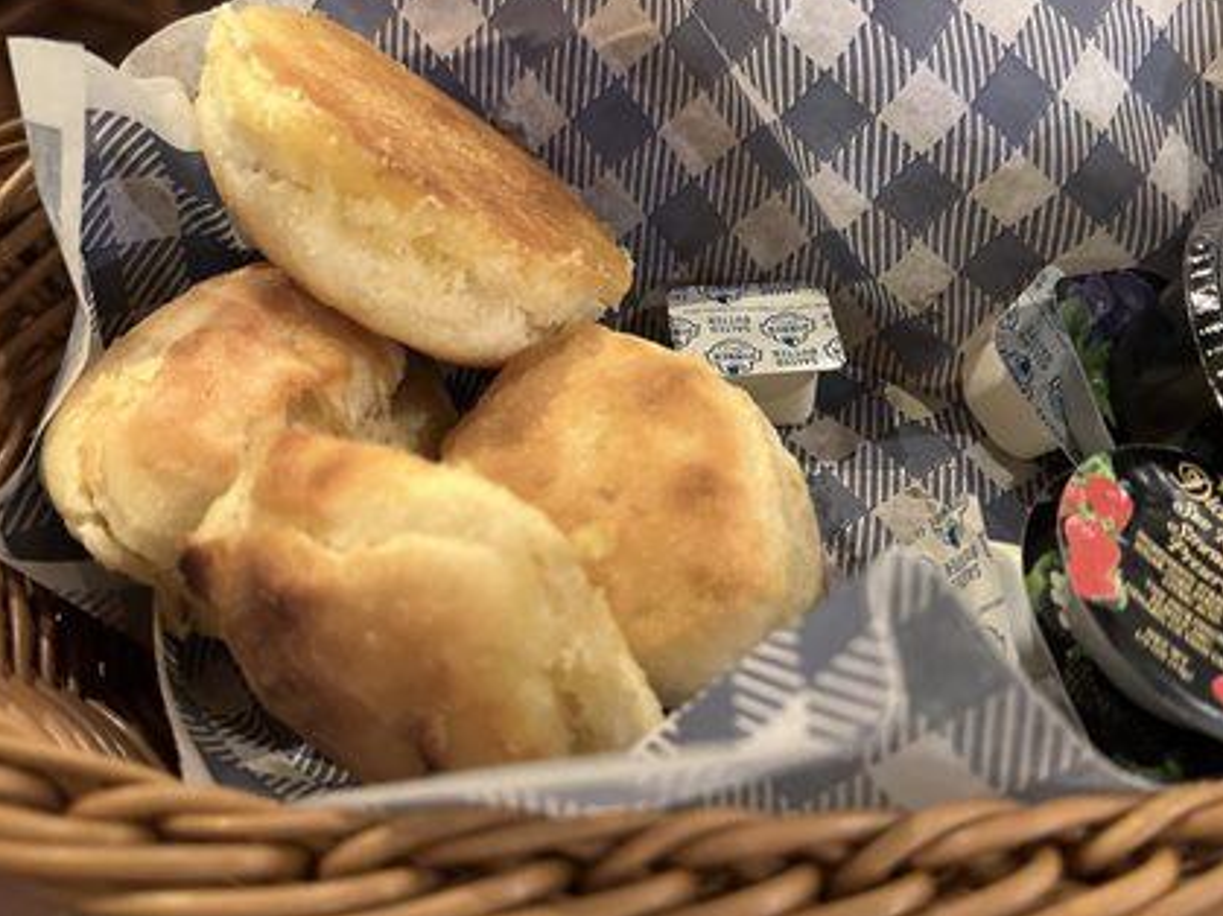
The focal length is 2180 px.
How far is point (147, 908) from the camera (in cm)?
29.1
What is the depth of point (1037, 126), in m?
0.409
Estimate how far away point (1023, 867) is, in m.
0.297
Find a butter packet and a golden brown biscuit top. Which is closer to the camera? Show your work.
Butter packet: at (760, 342), depth ≈ 41.4 cm
Golden brown biscuit top: at (427, 141), depth ≈ 37.3 cm
Comparison: 37.3 < 41.4
Answer: golden brown biscuit top
